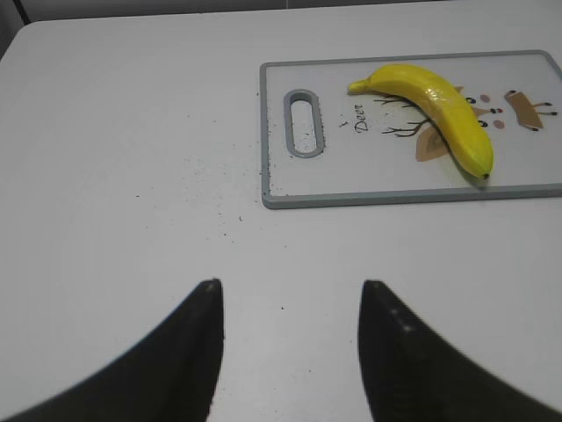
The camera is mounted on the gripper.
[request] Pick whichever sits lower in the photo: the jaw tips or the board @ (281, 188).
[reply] The jaw tips.
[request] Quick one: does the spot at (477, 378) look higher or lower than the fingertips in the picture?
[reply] Lower.
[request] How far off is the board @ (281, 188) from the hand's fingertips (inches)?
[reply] 12.0 in.
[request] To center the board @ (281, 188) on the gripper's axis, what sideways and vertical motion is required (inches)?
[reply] Left by 0.2 in / down by 2.6 in.
